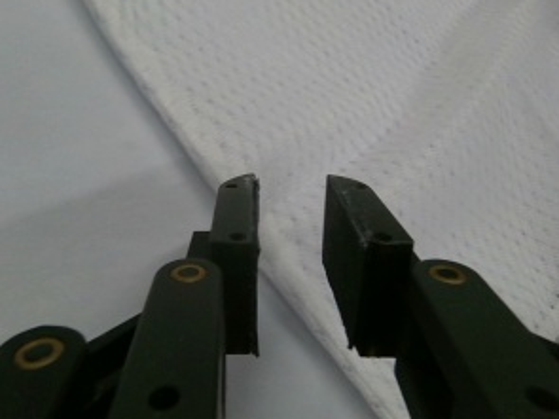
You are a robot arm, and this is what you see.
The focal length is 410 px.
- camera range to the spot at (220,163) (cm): 13
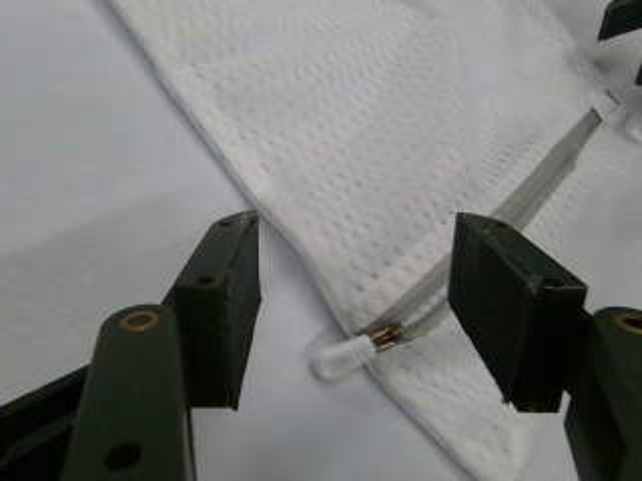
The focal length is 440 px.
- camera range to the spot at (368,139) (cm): 19
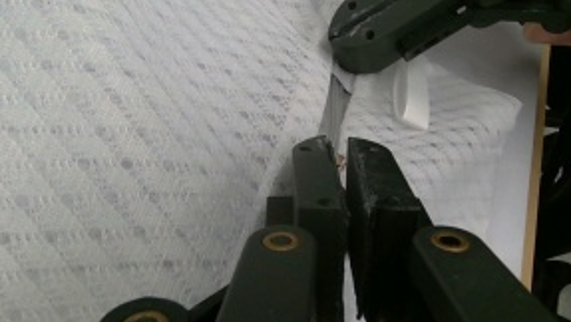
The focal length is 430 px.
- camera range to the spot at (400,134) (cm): 15
